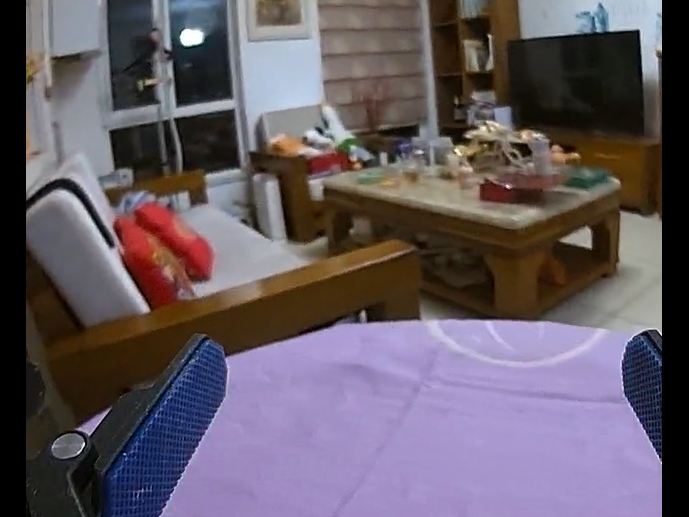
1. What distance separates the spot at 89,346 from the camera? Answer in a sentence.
It's roughly 87 cm from the lens.
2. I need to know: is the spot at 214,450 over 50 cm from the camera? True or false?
False
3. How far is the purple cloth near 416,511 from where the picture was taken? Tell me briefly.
Around 26 cm.
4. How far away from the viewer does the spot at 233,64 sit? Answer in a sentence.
The spot at 233,64 sits about 360 cm away.
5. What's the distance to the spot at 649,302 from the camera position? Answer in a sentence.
It's 184 cm away.
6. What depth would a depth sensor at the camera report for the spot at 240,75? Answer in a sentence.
The camera is 363 cm from the spot at 240,75.
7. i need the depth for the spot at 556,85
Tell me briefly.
Looks like 333 cm.
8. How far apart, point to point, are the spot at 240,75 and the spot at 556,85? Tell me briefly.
approx 246 cm
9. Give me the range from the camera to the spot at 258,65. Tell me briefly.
About 367 cm.
